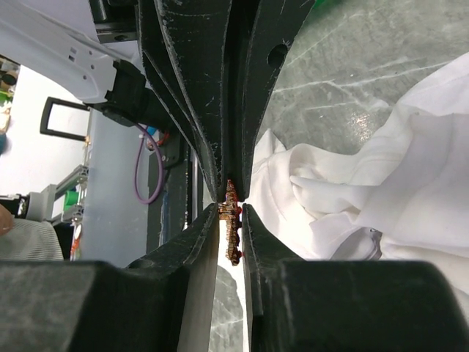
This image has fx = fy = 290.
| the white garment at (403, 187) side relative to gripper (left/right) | Right. |
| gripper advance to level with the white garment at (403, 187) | 2 centimetres. |
